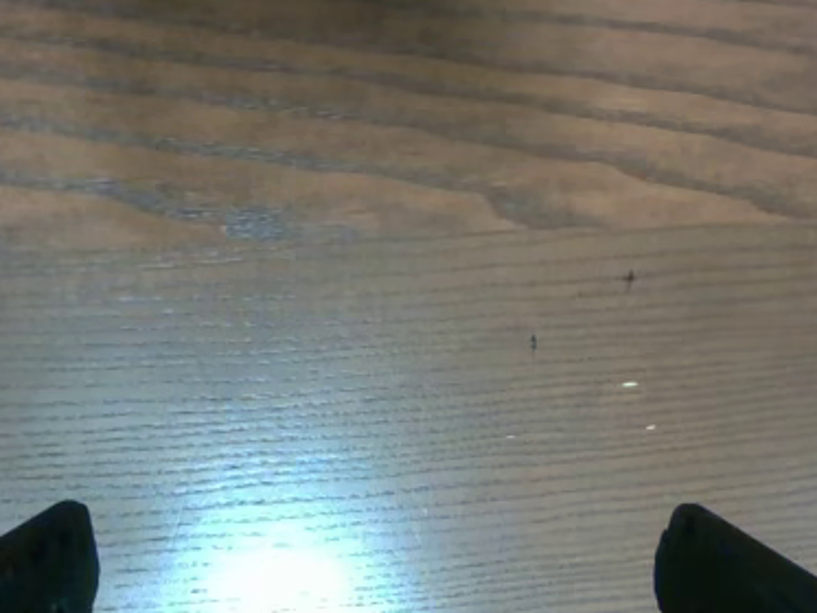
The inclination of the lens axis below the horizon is 73°.
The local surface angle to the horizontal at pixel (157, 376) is 0°.
